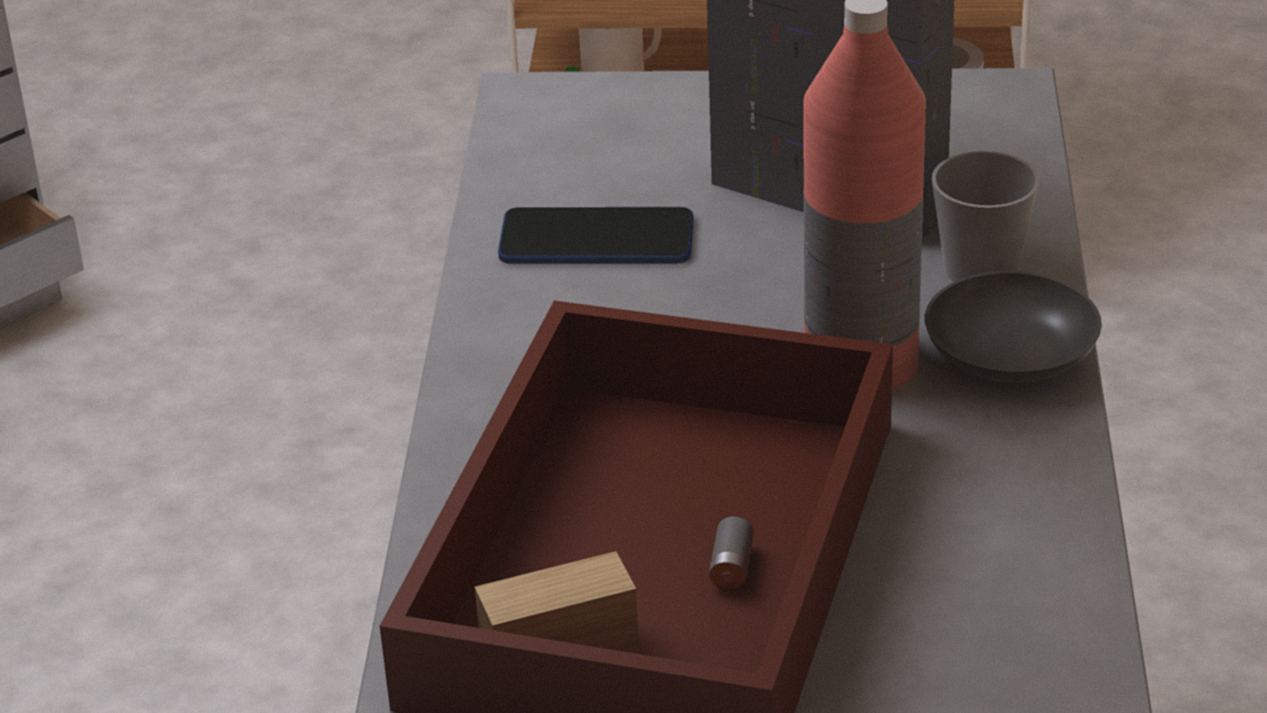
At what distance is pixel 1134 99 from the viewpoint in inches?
158.90

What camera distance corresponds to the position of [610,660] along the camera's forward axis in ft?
5.528

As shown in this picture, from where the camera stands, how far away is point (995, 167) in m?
2.145

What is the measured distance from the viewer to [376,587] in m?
3.179

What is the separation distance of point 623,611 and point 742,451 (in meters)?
0.242

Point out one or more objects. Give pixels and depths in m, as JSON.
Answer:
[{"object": "phone", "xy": [595, 235], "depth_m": 2.208}, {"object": "battery", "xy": [731, 554], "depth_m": 1.836}]

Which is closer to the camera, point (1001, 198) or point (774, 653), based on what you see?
point (774, 653)

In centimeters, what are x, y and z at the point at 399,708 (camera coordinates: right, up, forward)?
(-15.4, -23.2, 175.9)

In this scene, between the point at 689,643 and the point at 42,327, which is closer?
the point at 689,643

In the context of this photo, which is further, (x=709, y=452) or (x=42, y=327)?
(x=42, y=327)

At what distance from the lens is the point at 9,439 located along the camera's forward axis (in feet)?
11.311

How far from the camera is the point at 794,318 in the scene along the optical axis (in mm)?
2114

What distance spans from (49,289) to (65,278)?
8.2 centimetres

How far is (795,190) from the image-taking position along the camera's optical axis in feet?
7.318

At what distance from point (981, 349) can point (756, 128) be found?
0.965 ft

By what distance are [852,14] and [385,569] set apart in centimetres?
51.1

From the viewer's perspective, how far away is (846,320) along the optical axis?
6.533ft

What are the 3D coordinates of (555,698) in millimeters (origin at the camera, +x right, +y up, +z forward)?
(-50, -219, 1713)
